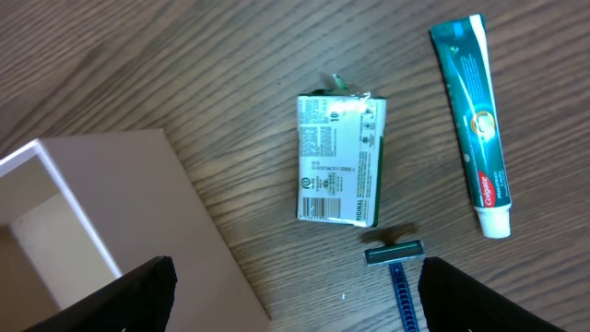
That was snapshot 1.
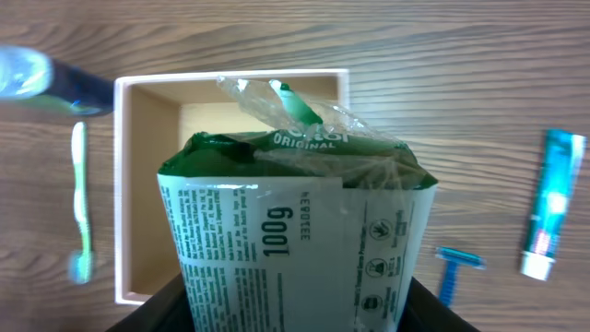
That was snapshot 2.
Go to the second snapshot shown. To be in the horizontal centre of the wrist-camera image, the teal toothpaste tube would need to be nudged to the left.
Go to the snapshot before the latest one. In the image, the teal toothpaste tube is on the right.
